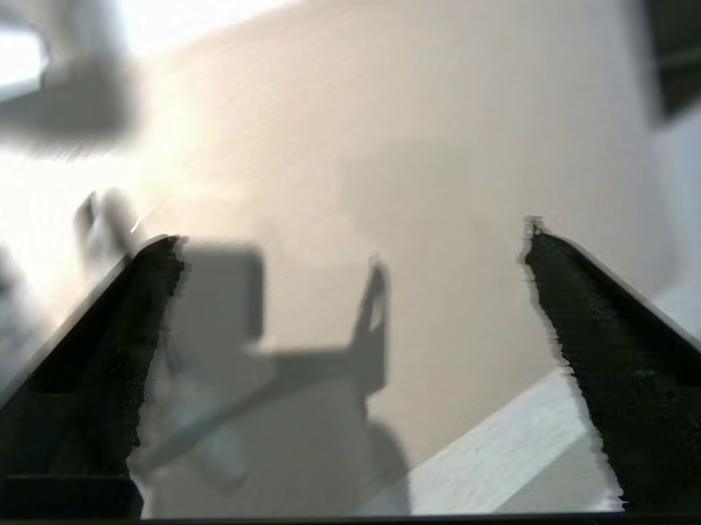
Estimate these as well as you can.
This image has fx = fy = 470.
Prompt: From where this photo was taken, how far away is the board at (389,145)?
[A] 13 centimetres [B] 24 centimetres
Response: B

Prompt: i need the depth for the spot at pixel (533,88)
[A] 27 centimetres [B] 6 centimetres [C] 12 centimetres [D] 3 centimetres
Response: A

Prompt: Estimate the camera's range to the spot at pixel (308,369).
[A] 16 centimetres [B] 10 centimetres [C] 24 centimetres [D] 36 centimetres
Response: C

Prompt: Relative to the camera, is the spot at pixel (244,372) farther off than the spot at pixel (17,57)?
[A] Yes [B] No
Response: A

Prompt: Range to the spot at pixel (320,127)?
[A] 36 centimetres [B] 22 centimetres
Response: B

